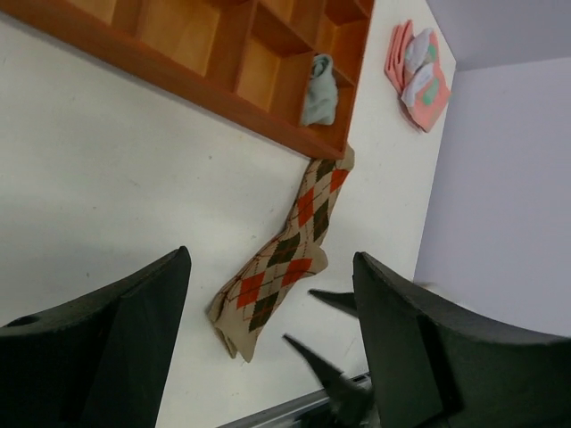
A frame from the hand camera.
<question>does the tan sock at (285, 259) sit closer to the lens than the spot at (54, 291) does
True or false?</question>
<answer>false</answer>
<question>Range to the orange tray at (161, 75)? Give it in meters.</question>
<answer>about 0.255 m</answer>
<question>Give the depth of the grey sock at (320, 89) relative to the camera. Give it in meters.</question>
<answer>about 0.352 m</answer>
<question>Relative to the camera, is the spot at (331, 78) farther off than the spot at (350, 35)? True or false?</question>
<answer>false</answer>
<question>Please tell me the depth of the spot at (425, 43) as seen from the camera. Give it in meters.</question>
<answer>about 0.536 m</answer>
<question>If I'm looking through this camera, how far away is the spot at (518, 85)? Give it in meters.</question>
<answer>about 0.746 m</answer>
<question>Camera distance of the spot at (455, 70)? Give it in meters.</question>
<answer>about 0.830 m</answer>
<question>In this picture, how far from the camera is the spot at (202, 122)? Give it in meters.</question>
<answer>about 0.318 m</answer>
